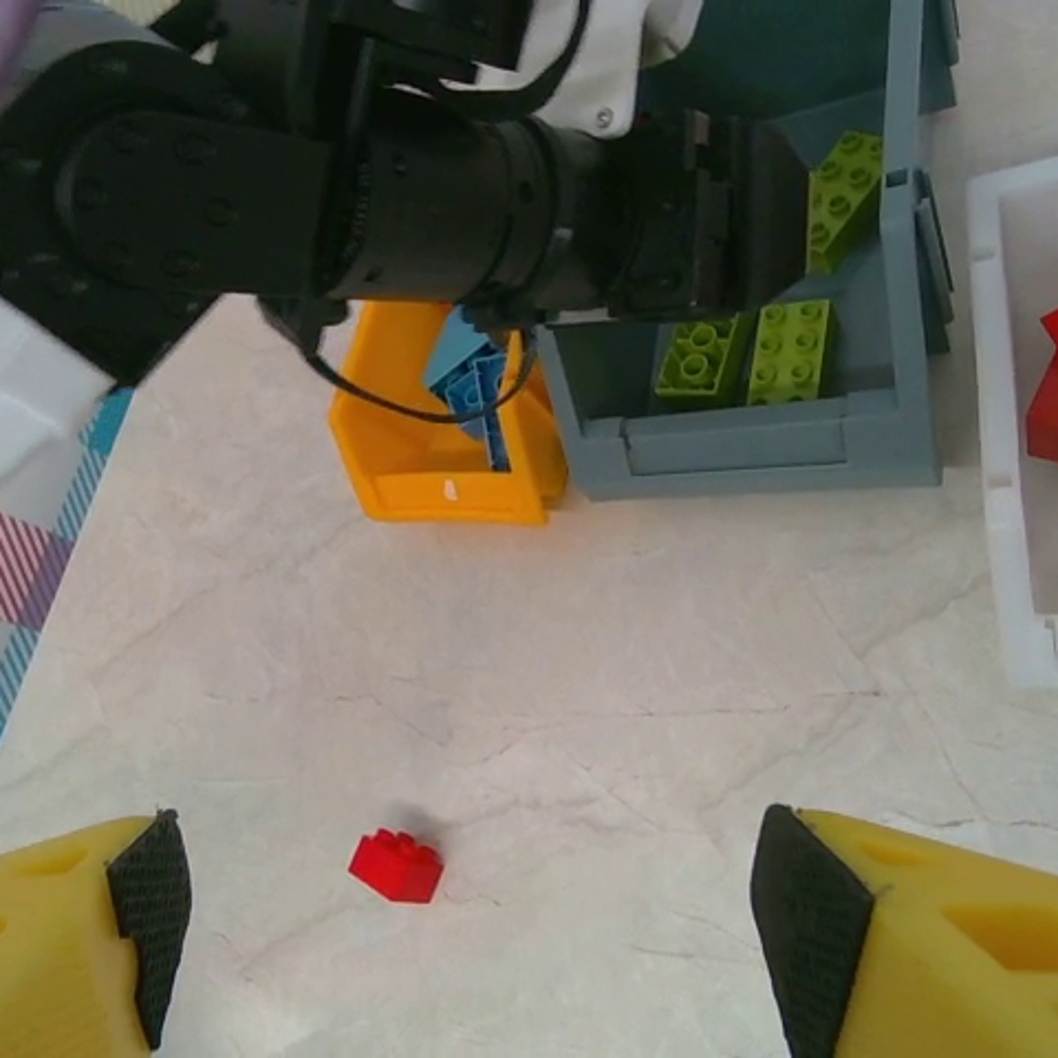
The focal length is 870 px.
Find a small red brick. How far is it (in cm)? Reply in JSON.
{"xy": [400, 867], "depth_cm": 40.8}
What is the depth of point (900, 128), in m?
0.301
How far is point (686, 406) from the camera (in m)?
0.426
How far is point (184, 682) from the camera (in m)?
0.585
